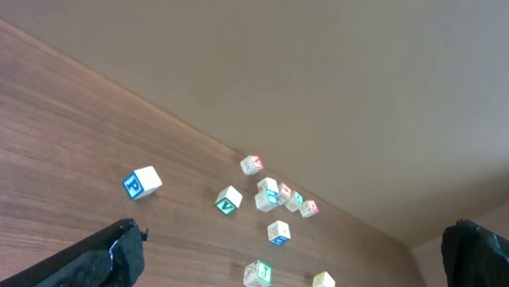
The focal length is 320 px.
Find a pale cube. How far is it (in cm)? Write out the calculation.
Position in the image: (142, 183)
Edges: (136, 171), (148, 195)
Apparent size = √((148 − 136)² + (195 − 171)²) = 27 px
Real size ≈ 3.4 cm
Depth = focal length × real size / apparent size = 320 × 3.4 / 27 = 40.3 cm
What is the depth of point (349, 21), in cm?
50.1
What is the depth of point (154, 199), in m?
0.438
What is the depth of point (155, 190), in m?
0.448
